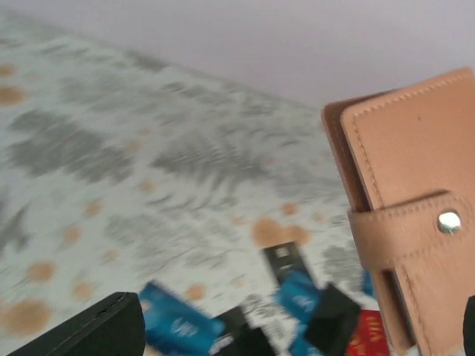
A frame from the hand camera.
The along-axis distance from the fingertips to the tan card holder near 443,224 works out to 56 mm.
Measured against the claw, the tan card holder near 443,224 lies right.
